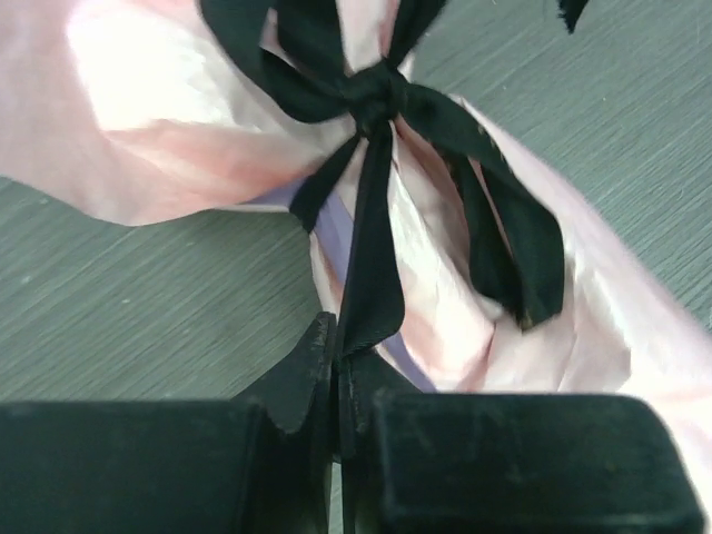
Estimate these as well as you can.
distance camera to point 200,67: 0.149 m.
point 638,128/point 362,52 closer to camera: Point 362,52.
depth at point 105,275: 0.246 m.
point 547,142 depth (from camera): 0.266 m.
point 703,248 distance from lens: 0.263 m.
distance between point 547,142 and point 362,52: 0.160 m.
